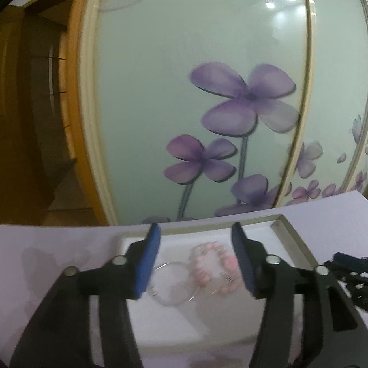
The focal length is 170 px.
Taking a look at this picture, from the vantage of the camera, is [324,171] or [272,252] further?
[324,171]

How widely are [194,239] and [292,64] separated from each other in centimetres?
69.9

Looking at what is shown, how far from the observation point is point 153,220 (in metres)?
0.763

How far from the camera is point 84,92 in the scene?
1.374ft

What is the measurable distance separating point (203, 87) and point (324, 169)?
0.907 m

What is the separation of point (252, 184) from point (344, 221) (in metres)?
0.462

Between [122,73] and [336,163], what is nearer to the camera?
[122,73]

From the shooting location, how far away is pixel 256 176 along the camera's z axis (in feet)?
2.355

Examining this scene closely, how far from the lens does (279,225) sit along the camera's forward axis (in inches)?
11.65

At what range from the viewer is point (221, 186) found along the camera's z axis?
715mm

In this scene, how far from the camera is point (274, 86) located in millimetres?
504

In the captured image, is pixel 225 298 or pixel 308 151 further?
pixel 308 151

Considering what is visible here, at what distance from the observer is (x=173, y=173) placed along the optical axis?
646mm

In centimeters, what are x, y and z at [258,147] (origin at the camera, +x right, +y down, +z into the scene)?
(29.8, -14.8, 64.0)

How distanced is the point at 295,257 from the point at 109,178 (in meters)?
0.625

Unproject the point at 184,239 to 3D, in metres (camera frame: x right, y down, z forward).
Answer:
(0.000, 0.094, 0.282)

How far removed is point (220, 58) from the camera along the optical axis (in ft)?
1.435

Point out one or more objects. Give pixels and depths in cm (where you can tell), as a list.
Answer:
- thin silver bangle (172, 286)
- shallow white tray (282, 226): 29.1 cm
- pink bead bracelet (215, 264)
